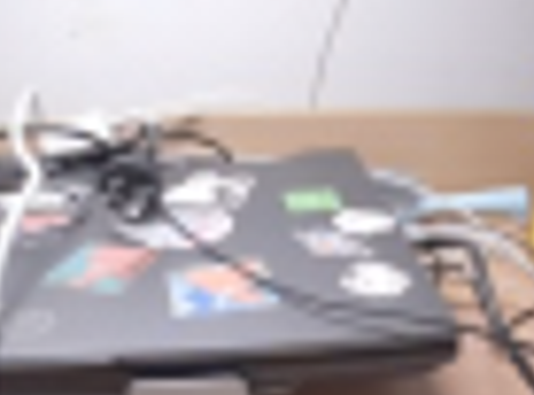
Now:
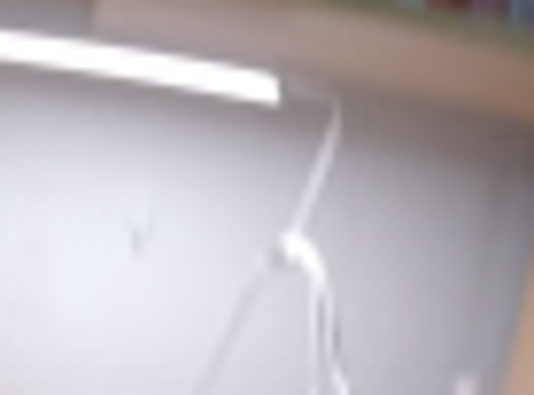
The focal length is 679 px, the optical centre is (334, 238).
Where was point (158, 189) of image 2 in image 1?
out of view
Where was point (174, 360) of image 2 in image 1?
[277, 44]
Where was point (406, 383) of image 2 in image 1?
out of view
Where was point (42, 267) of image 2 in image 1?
out of view
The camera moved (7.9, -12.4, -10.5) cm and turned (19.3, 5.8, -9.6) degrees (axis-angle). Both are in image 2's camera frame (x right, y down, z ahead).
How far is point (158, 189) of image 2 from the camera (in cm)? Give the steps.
Same point in image 1: out of view, so can't triangulate
Depth ≈ 75.4 cm
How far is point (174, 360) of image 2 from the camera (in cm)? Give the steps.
Same point in image 1: (277, 44)
Lens distortion: too large to triangulate
Depth ≈ 77.6 cm
